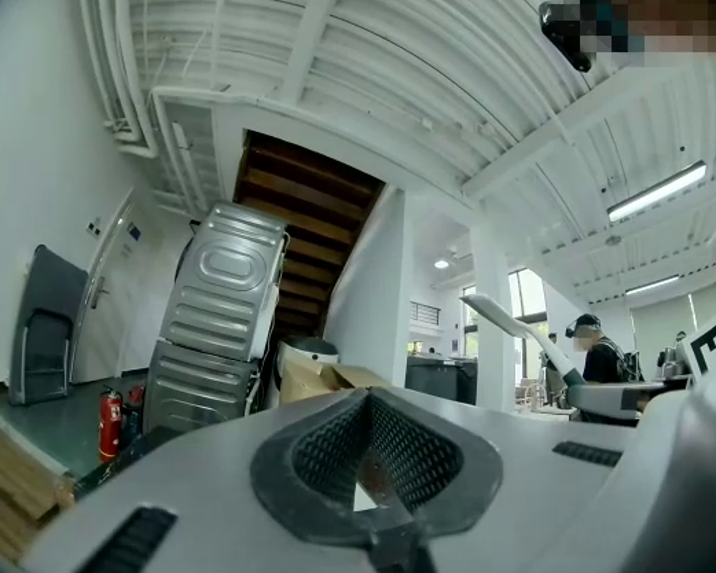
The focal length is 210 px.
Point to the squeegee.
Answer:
(514,322)

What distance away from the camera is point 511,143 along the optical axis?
1.25 metres

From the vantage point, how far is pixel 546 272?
8.478 ft

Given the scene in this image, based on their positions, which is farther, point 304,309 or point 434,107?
point 304,309

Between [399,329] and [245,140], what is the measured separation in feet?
5.99

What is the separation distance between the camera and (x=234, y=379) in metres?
0.88

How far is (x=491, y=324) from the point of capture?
1.50 metres

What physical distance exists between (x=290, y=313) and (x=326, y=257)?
3.494 feet

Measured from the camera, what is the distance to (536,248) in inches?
96.67

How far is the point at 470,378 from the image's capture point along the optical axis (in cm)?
164.7

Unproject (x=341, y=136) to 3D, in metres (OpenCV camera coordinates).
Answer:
(-0.120, -1.051, 1.271)

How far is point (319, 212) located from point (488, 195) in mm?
1743

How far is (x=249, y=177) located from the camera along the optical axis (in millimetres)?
1577

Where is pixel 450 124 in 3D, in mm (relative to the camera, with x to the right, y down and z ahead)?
(692, -1244, 1265)

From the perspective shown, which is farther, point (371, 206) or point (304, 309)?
point (304, 309)

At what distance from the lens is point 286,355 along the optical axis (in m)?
1.21

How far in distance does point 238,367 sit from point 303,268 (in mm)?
1531

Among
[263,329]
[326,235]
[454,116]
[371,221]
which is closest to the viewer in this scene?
[263,329]
